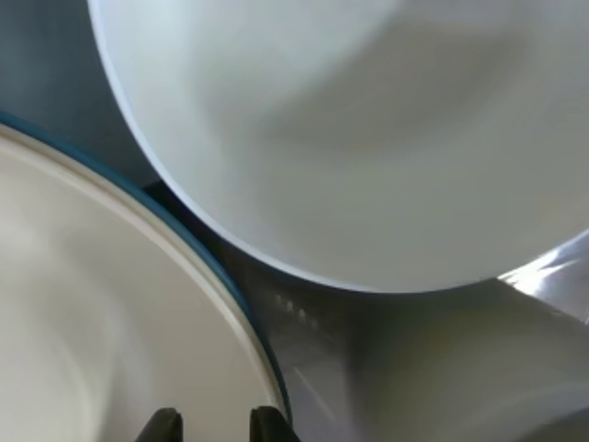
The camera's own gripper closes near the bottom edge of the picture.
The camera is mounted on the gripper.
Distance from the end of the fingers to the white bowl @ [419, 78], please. roughly 9.7cm
